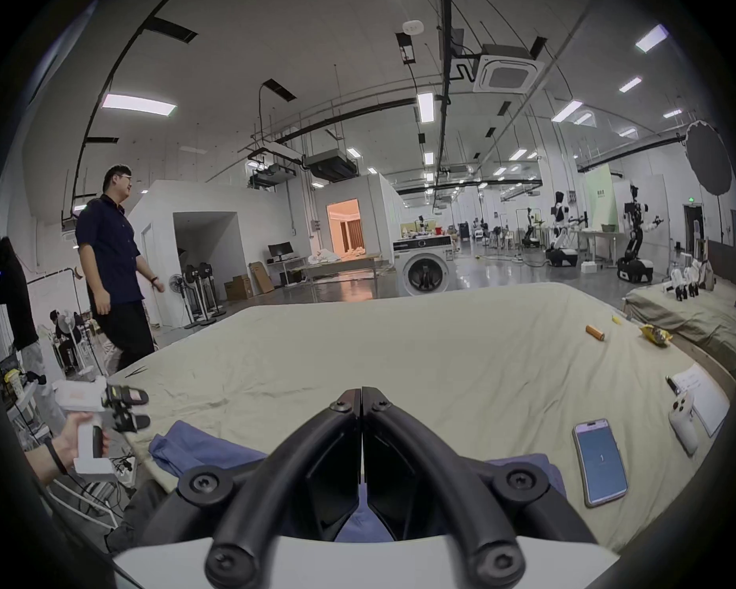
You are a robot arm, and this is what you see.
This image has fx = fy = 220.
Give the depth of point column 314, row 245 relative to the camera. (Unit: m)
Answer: 7.191
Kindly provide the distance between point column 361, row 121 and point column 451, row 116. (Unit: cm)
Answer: 333.1
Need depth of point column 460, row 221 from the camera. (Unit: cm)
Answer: 776.7
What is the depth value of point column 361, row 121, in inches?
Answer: 252.6
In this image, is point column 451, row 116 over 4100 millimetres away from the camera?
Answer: Yes.
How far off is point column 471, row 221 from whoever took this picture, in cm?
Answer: 765.8
